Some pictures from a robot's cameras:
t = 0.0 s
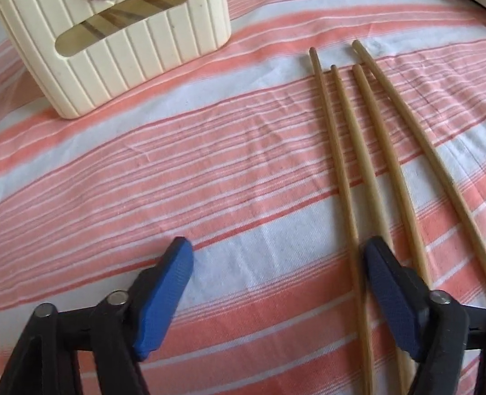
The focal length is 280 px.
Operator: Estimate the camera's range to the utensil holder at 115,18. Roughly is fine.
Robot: roughly 0.14 m
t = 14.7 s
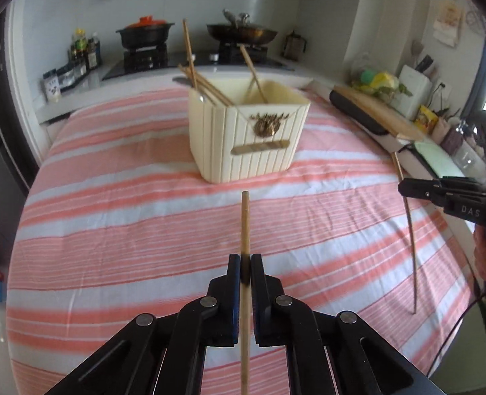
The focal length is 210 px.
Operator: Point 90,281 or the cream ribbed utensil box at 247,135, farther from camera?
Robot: the cream ribbed utensil box at 247,135
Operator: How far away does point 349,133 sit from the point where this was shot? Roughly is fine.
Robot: roughly 0.51 m
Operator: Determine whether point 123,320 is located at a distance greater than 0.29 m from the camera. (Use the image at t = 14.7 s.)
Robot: no
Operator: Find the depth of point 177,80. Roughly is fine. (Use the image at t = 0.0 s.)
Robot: roughly 0.18 m
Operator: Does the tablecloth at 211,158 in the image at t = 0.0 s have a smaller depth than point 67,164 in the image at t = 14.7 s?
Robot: yes
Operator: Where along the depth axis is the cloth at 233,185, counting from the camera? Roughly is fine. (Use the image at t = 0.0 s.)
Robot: roughly 0.14 m
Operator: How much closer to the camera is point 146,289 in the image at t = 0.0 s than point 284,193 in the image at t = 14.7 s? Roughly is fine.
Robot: 0.23 m
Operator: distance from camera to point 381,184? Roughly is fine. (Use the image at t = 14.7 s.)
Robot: roughly 0.38 m
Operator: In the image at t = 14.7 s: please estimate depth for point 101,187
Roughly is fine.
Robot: roughly 0.27 m
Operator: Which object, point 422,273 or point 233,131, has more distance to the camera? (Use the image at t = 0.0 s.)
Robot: point 233,131
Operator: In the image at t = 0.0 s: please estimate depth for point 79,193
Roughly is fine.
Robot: roughly 0.15 m
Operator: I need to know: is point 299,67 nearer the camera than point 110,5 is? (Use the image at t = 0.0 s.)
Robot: no
